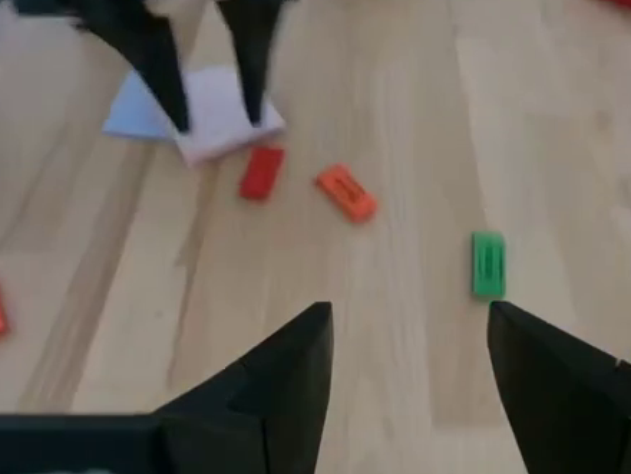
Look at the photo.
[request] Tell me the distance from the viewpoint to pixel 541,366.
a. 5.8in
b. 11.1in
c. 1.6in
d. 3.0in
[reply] d.
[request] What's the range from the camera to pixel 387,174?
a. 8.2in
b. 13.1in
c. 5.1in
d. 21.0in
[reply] b.
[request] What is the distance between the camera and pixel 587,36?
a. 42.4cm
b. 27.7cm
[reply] a.
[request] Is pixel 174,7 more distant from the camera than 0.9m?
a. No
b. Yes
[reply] a.
